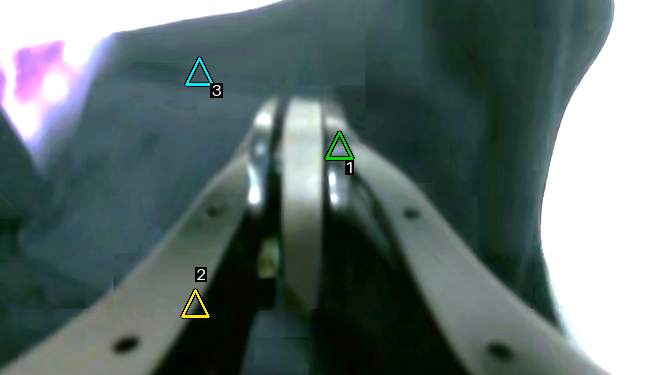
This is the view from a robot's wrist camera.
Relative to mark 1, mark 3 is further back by nine centimetres.
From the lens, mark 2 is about seven centimetres away.
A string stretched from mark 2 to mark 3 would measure fourteen centimetres.
